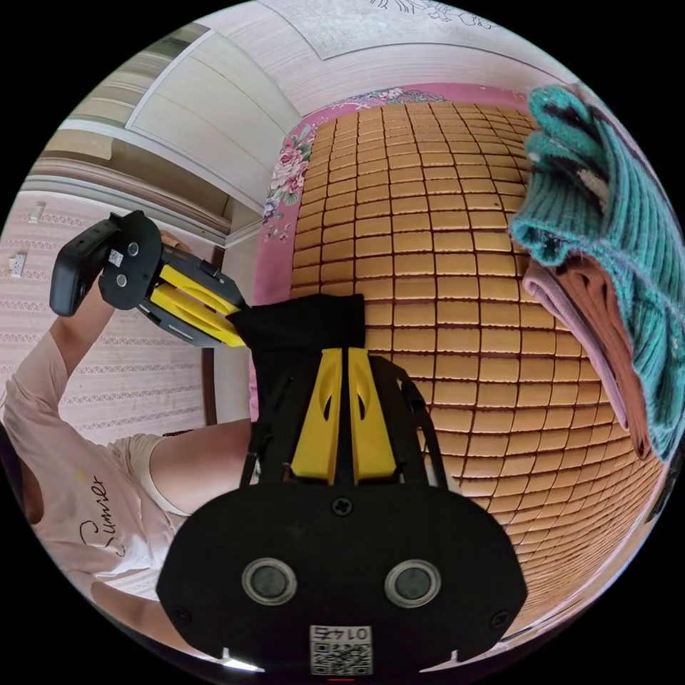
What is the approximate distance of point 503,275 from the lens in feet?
0.48

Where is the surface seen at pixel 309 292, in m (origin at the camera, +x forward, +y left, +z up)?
(0.228, 0.042, 0.066)

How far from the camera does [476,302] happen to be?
0.524 feet

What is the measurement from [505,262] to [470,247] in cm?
3.8

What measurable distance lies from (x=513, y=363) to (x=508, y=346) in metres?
0.02

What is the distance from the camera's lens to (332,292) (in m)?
0.22

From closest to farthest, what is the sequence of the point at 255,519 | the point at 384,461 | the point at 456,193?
1. the point at 255,519
2. the point at 384,461
3. the point at 456,193

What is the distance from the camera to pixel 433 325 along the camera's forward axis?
0.583 ft

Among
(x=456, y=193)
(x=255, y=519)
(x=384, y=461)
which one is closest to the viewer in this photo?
(x=255, y=519)

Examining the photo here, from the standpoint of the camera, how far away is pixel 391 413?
7.7 centimetres

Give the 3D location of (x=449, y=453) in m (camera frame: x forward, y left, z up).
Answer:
(0.166, -0.104, -0.103)

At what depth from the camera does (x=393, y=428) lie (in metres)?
0.07

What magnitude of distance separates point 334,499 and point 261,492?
2.1 cm

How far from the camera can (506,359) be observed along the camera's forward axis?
0.15 meters

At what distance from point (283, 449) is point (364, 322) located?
0.509 feet

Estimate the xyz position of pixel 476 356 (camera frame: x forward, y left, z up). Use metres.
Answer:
(0.159, -0.120, -0.006)

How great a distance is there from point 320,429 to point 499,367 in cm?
17.0

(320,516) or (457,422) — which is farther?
(457,422)

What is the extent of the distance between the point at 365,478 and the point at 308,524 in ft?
0.08

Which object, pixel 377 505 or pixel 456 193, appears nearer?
pixel 377 505

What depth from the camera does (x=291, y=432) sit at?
0.07m

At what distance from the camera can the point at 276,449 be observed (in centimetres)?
6.3
